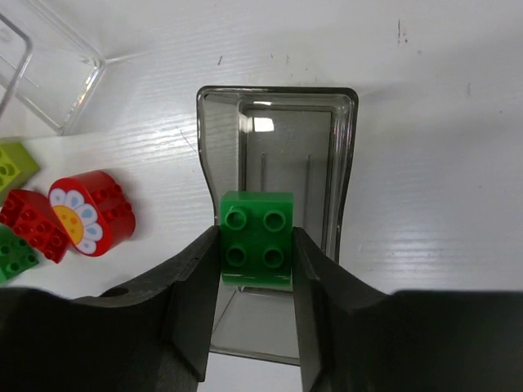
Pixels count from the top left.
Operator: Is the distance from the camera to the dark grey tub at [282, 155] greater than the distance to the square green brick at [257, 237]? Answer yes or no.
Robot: Yes
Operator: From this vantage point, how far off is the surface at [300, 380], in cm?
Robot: About 27.1 cm from the camera.
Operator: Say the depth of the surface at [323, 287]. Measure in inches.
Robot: Approximately 3.1 in.
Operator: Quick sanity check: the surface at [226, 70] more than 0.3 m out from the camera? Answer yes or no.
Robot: No
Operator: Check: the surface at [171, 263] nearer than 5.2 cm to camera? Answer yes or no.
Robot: No
